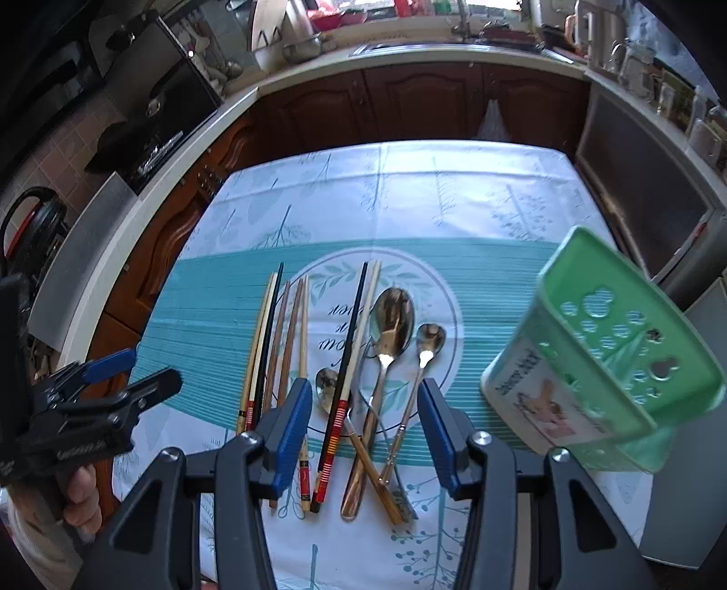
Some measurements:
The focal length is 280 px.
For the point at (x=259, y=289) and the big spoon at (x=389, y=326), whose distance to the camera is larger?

The point at (x=259, y=289)

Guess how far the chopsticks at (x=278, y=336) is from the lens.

Approx. 25.3 centimetres

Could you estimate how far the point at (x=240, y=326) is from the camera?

Approx. 28.7 centimetres

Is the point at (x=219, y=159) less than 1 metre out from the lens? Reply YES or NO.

YES

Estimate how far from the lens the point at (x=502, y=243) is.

Approx. 26.1 centimetres

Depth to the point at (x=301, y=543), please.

Approx. 15.9 centimetres

